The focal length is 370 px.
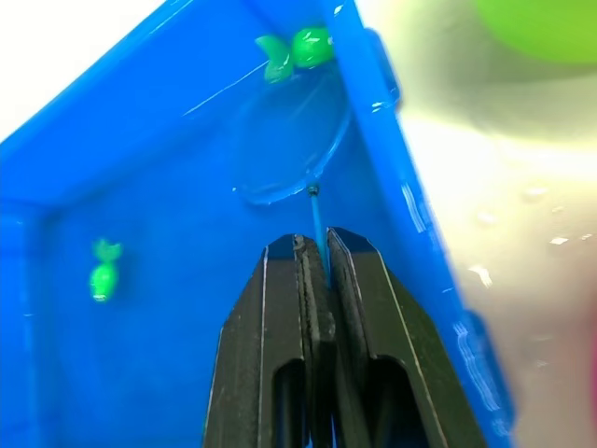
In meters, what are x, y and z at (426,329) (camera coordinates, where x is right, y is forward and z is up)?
(0.021, 0.061, -0.018)

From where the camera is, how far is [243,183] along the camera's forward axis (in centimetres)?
17.5

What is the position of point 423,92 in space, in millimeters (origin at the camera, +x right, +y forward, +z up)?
(52, 154, 55)

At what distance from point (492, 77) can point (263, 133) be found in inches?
3.94

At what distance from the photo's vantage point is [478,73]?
14.7cm

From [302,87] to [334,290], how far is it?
0.385 ft

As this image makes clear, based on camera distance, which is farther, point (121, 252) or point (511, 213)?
point (121, 252)

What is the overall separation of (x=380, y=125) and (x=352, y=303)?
0.06 m

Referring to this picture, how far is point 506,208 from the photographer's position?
13.5 cm

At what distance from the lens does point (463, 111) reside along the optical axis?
14.7cm

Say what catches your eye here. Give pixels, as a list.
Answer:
- net (288, 140)

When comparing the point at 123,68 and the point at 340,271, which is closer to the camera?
the point at 340,271

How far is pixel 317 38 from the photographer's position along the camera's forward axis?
5.97 inches

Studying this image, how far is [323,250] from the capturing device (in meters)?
0.09

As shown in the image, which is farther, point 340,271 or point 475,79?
point 475,79

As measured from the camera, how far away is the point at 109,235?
0.740ft

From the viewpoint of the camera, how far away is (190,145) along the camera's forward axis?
19.8 cm

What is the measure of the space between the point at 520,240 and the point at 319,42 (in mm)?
111
